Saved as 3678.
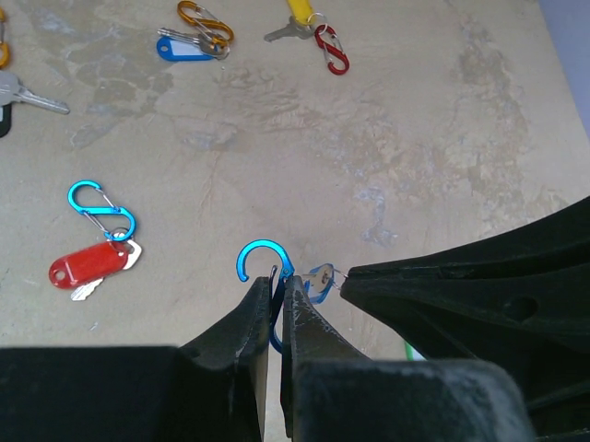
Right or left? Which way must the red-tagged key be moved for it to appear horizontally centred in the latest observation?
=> right
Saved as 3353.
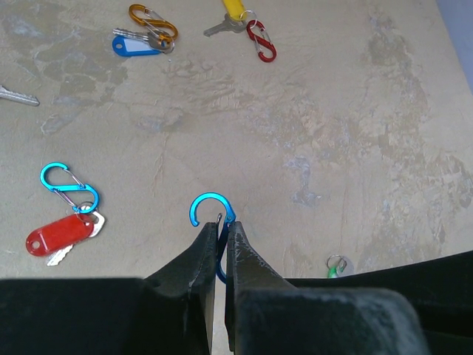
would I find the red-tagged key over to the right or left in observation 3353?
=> left
